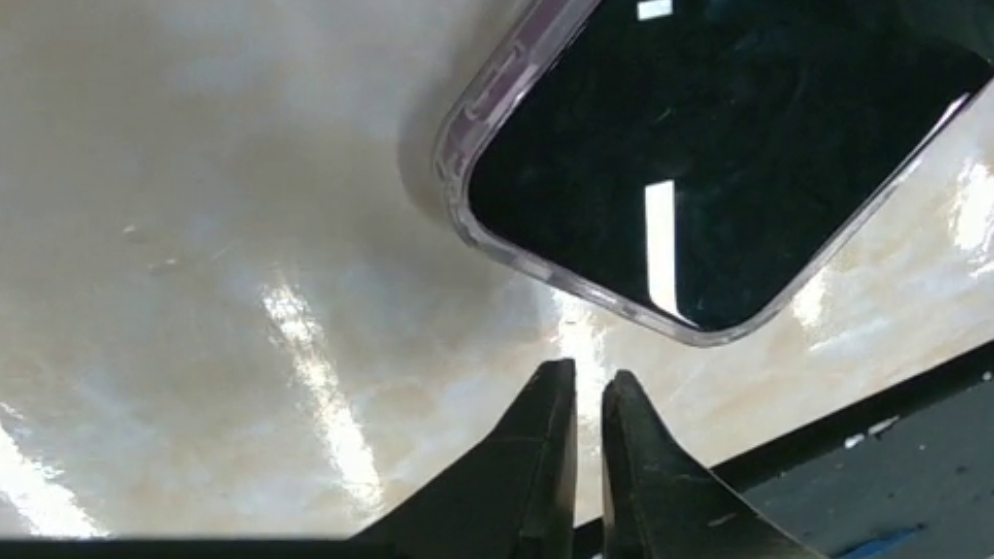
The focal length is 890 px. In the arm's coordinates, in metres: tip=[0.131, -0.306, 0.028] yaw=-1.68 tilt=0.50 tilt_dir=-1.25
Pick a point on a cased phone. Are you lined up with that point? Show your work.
Cased phone: at (786, 50)
Spot straight below the gripper: (537, 326)
Offset right in the picture ≈ 0.038 m
Offset up in the picture ≈ 0.051 m
Picture right, in the arm's axes = (cos(yaw), sin(yaw)) = (cos(-1.68), sin(-1.68)) = (-0.109, -0.994)
Picture up, in the arm's axes = (-sin(yaw), cos(yaw)) = (0.994, -0.109)
Move = offset right * picture right + offset up * picture up = 0.038 * (-0.109, -0.994) + 0.051 * (0.994, -0.109) = (0.047, -0.043) m
Target = tip + move = (0.131, -0.306) + (0.047, -0.043) = (0.178, -0.349) m
Length of the move = sqrt(0.047^2 + (-0.043)^2) = 0.064 m
Lined up (within 0.02 m)? 0.064 >= 0.02, so no
